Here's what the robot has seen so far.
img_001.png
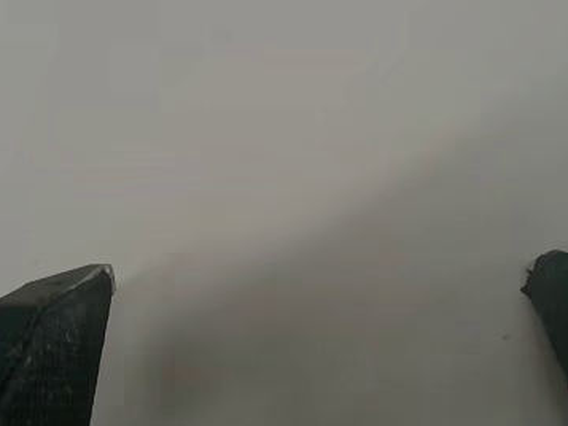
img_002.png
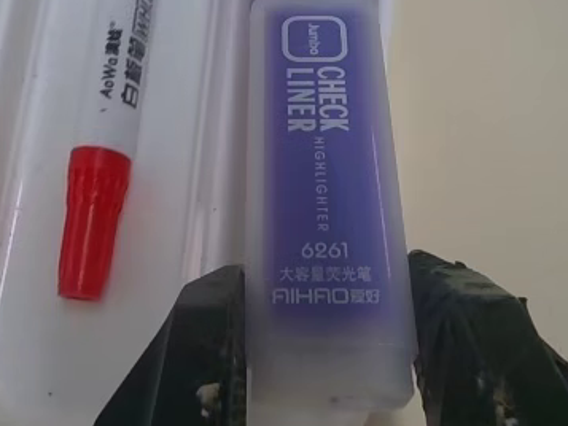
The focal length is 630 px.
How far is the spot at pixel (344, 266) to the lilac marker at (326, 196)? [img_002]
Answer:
0.012 metres
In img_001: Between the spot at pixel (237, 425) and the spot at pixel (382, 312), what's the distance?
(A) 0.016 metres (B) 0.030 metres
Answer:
(B) 0.030 metres
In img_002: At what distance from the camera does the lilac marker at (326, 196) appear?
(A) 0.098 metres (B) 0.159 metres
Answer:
(A) 0.098 metres
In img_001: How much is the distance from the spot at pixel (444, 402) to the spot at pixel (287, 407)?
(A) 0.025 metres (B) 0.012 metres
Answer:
(A) 0.025 metres
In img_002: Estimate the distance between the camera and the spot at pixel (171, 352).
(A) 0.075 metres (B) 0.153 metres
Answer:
(A) 0.075 metres
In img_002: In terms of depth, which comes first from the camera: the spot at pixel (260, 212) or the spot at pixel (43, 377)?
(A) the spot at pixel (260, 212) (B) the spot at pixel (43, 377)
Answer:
(A) the spot at pixel (260, 212)
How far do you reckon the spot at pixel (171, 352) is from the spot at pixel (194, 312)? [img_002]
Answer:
0.009 metres
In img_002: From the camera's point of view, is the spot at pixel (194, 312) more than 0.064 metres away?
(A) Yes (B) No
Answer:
(A) Yes
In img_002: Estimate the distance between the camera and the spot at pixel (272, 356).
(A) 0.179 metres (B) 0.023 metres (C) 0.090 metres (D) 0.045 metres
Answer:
(C) 0.090 metres
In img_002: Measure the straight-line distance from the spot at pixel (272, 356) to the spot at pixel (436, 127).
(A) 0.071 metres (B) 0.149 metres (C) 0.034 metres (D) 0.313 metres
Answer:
(A) 0.071 metres
